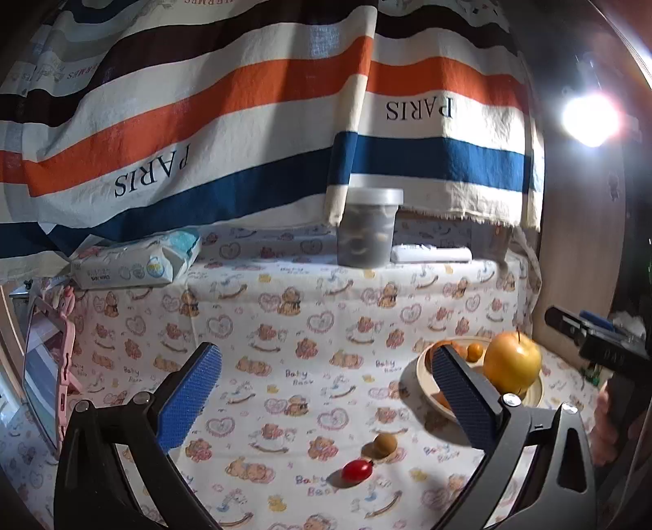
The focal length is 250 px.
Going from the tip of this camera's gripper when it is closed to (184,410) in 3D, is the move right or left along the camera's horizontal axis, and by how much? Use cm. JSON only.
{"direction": "left", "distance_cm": 4.8}

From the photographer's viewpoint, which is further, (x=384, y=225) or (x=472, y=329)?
(x=472, y=329)

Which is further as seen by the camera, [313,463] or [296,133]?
[296,133]

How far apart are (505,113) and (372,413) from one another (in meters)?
0.47

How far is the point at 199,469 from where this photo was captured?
0.551 feet

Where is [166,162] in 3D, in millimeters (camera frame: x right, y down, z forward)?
(-206, -143, 255)

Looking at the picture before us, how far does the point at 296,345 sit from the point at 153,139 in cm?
34.7

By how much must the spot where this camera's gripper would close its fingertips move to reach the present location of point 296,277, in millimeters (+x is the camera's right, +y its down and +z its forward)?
(-34, -29, 178)

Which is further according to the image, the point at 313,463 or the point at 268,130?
the point at 268,130

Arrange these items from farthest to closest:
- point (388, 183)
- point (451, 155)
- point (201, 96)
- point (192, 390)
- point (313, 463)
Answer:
point (388, 183) > point (451, 155) > point (201, 96) > point (313, 463) > point (192, 390)

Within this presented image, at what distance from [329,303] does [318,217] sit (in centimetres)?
12.6

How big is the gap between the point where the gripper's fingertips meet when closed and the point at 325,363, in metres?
0.23

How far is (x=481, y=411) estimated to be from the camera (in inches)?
2.33

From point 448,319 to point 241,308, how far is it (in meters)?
0.32

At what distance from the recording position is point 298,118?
283mm

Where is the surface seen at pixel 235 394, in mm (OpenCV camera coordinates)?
(-118, 162, 288)

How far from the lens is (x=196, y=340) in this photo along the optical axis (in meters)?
0.30

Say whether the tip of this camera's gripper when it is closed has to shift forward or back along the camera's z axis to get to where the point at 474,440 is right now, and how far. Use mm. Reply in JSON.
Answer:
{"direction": "back", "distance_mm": 72}

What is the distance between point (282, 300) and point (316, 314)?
0.157 ft

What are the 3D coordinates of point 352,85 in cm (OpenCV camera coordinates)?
(3.3, -21.9, 23.3)

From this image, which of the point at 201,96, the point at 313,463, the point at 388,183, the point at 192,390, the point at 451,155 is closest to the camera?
the point at 192,390

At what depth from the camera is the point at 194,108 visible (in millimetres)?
245

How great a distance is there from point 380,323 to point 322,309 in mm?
87

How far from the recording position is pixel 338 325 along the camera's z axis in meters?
0.33

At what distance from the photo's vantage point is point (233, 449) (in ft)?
0.66

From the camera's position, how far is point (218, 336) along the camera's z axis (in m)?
0.30

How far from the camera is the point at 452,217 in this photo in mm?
326
